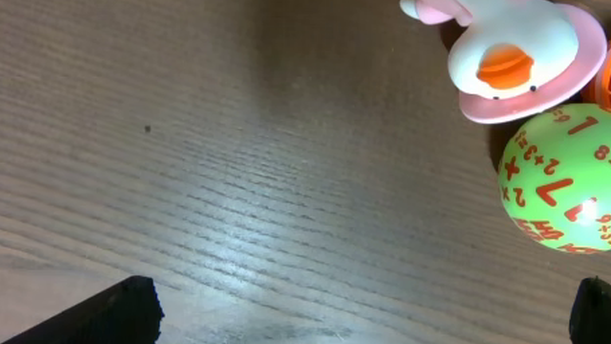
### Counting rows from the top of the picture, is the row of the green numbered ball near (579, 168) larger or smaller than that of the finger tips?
The row number is smaller for the green numbered ball near (579, 168).

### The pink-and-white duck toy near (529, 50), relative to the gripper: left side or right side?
I'd say right.

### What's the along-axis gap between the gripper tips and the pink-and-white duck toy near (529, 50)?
Something like 95 mm.

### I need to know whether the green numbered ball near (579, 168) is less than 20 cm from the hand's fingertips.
Yes

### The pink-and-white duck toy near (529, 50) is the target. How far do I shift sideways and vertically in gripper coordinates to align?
Go 67 mm to the right and 32 mm up.

